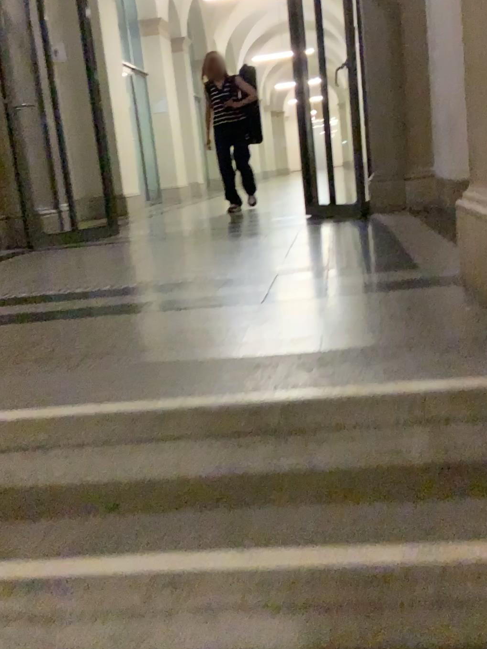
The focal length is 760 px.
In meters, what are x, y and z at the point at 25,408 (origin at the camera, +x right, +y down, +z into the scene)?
(-0.42, 0.16, 1.49)

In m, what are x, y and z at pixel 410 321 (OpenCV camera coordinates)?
(0.39, -0.01, 1.81)

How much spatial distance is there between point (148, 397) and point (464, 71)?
3.93ft

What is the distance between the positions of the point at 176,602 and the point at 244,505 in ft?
0.66

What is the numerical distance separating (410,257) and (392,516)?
1.68m

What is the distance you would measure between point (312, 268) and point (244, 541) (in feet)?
5.45

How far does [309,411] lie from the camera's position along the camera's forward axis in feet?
4.68

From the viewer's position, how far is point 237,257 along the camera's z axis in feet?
10.5

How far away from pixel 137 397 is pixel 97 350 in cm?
43

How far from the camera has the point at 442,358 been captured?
4.92ft

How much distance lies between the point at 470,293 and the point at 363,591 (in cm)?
112

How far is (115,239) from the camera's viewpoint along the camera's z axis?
428 centimetres

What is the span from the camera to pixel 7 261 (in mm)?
3978

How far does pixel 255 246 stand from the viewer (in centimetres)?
346

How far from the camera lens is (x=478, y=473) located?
1346 mm

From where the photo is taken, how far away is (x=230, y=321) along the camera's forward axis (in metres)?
2.05

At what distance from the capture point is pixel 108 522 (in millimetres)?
1317

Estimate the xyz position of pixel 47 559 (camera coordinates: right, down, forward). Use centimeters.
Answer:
(-31, 37, 121)
